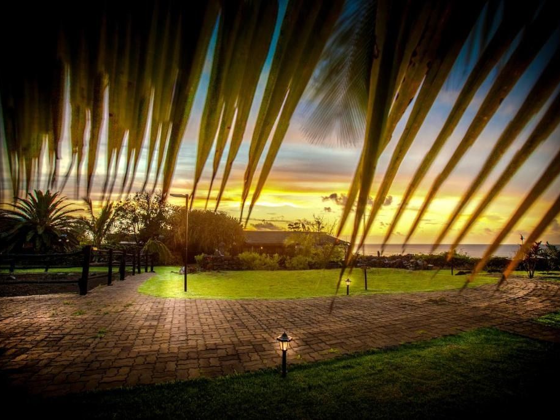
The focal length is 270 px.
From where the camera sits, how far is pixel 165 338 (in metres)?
5.27

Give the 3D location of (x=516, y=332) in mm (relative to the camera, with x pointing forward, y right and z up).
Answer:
(5765, 4862, -2526)

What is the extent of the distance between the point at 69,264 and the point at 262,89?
2639 centimetres

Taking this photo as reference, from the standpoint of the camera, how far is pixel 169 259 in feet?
85.6

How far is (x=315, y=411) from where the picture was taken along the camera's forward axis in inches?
122

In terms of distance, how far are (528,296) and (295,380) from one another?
1015 centimetres

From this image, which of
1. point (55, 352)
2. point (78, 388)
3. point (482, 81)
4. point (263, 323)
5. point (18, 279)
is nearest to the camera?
point (482, 81)

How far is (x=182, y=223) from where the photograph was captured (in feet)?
101

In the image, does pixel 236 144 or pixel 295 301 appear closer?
pixel 236 144

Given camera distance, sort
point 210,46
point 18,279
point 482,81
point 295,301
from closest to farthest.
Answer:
point 482,81
point 210,46
point 295,301
point 18,279

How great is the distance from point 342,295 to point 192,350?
6529mm

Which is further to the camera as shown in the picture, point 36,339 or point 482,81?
point 36,339

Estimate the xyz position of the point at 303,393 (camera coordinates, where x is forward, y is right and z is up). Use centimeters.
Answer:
(346, 29, -231)

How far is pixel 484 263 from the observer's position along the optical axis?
651 millimetres

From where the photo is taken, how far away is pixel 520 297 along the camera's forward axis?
9.51m

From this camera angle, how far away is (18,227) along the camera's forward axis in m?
19.0

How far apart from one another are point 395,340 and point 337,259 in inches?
709

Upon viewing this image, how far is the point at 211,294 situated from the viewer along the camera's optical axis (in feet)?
34.5

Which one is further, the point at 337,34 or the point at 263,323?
the point at 263,323

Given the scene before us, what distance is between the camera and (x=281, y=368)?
4.08 meters

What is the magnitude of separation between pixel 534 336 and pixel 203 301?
26.9 ft

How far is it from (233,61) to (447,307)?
31.6 ft

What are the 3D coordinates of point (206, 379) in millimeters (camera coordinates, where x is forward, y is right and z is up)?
(3727, -1007, -2328)
